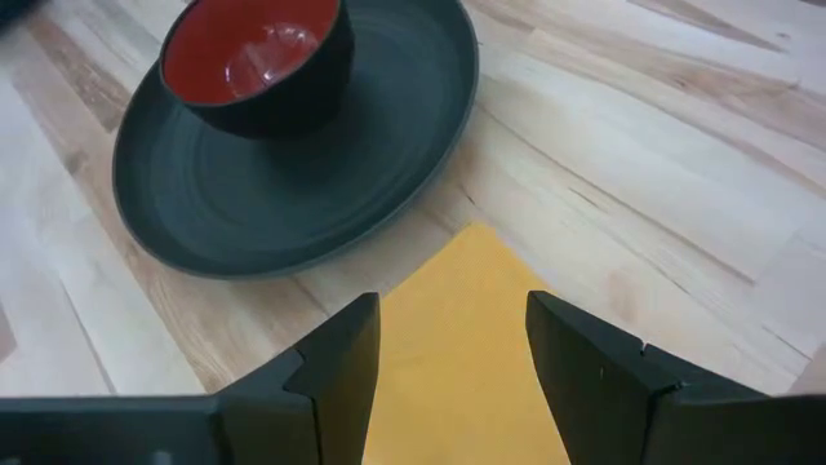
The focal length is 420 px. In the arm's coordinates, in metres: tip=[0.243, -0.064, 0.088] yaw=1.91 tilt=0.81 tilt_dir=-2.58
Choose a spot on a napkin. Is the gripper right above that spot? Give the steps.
Napkin: at (451, 337)
Going straight down, the gripper lands at: (484, 357)
Gap right in the picture: about -0.015 m
Gap up in the picture: about 0.009 m
Picture right, in the arm's axes = (cos(yaw), sin(yaw)) = (cos(1.91), sin(1.91)) = (-0.333, 0.943)
Picture up, in the arm's axes = (-sin(yaw), cos(yaw)) = (-0.943, -0.333)
Move = gap right * picture right + gap up * picture up = -0.015 * (-0.333, 0.943) + 0.009 * (-0.943, -0.333) = (-0.003, -0.017) m
Goal = tip + move = (0.243, -0.064) + (-0.003, -0.017) = (0.240, -0.081) m
Length of the move = sqrt((-0.003)^2 + (-0.017)^2) = 0.017 m
Lined up (within 0.02 m)? 0.017 < 0.02, so yes
